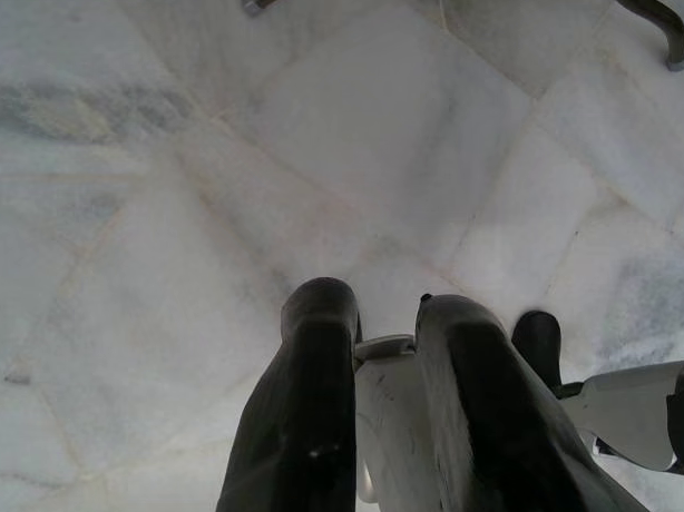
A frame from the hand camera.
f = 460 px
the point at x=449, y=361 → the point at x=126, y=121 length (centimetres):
65.4
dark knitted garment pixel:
Not visible
